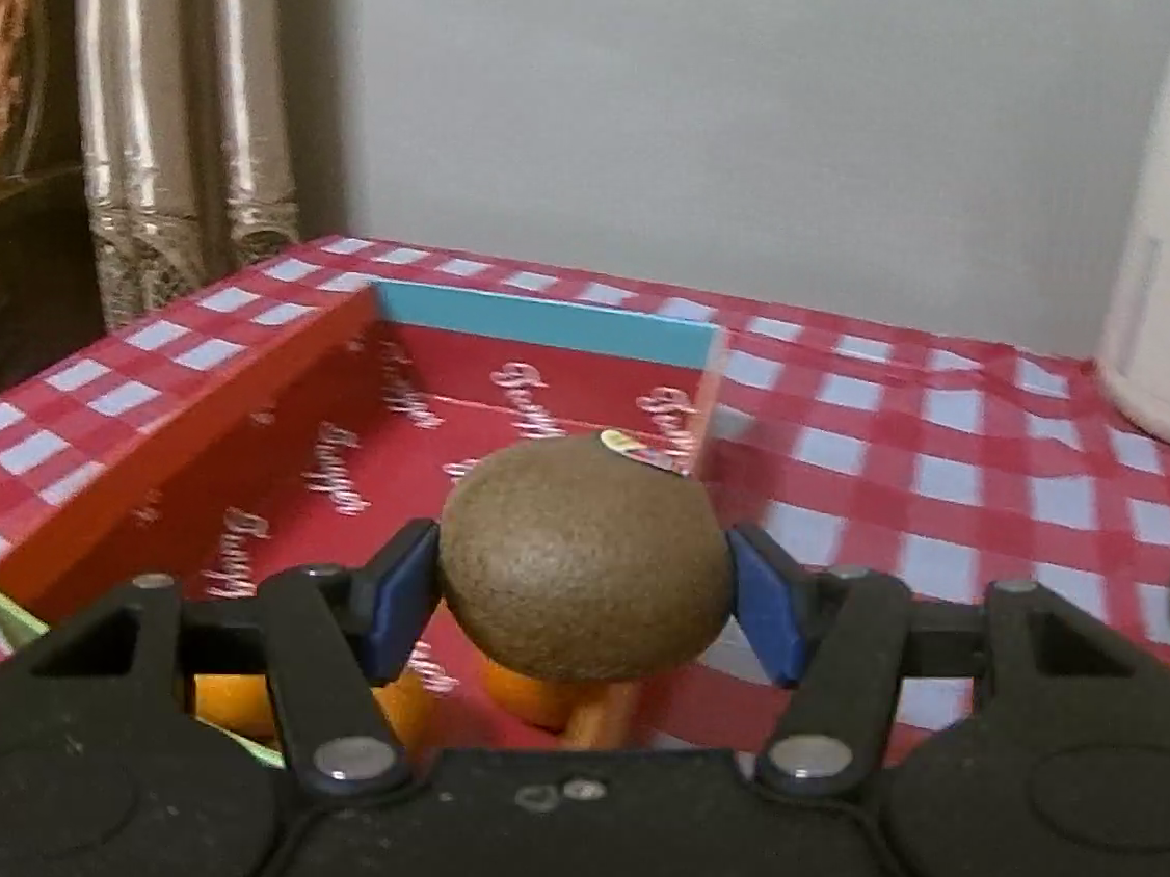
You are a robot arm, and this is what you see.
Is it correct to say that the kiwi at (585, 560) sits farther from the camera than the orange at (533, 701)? no
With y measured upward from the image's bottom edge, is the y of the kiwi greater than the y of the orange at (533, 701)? yes
